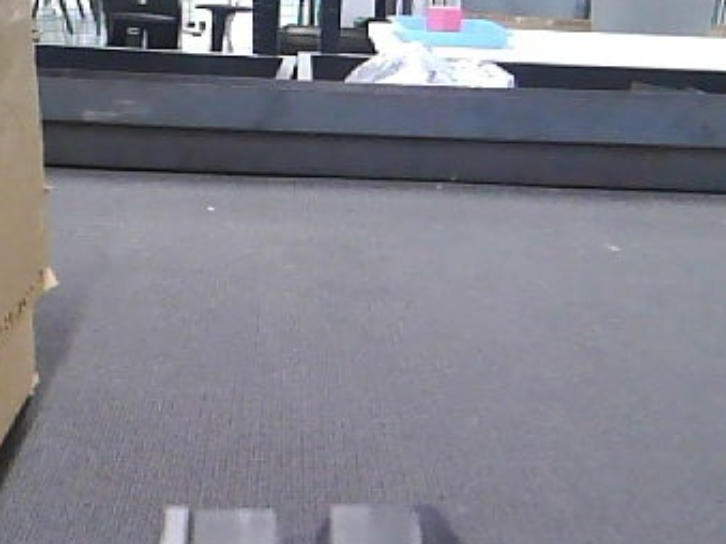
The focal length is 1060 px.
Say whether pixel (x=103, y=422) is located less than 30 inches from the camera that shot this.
Yep
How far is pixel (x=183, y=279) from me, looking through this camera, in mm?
Around 664 millimetres
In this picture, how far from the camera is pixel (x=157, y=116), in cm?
Around 88.5 centimetres
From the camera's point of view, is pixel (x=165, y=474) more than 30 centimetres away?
Yep
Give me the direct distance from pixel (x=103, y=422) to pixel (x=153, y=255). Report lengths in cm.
Around 24.1 centimetres
